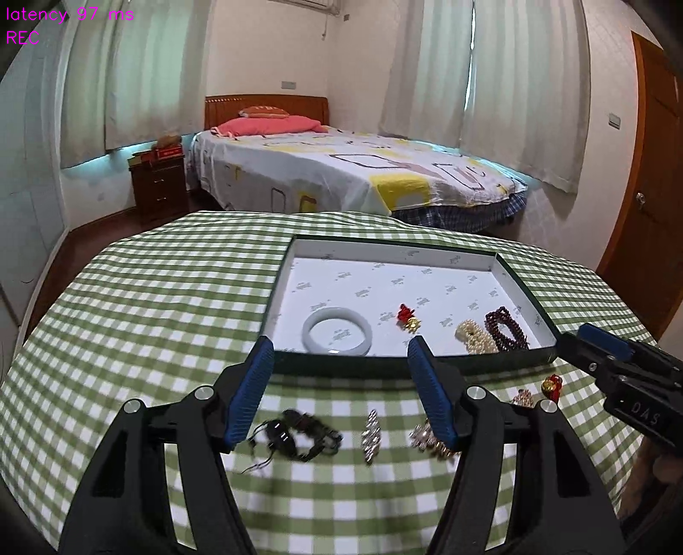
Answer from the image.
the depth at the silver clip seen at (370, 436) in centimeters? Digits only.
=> 17.2
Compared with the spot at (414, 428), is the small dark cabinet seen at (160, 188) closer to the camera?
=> no
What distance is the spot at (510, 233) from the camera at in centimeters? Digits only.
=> 155.7
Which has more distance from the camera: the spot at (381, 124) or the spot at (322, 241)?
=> spot at (381, 124)
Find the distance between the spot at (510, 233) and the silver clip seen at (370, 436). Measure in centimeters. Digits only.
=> 185.7
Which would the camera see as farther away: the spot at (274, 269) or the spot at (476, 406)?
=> spot at (274, 269)
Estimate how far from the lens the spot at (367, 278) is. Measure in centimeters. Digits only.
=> 34.7
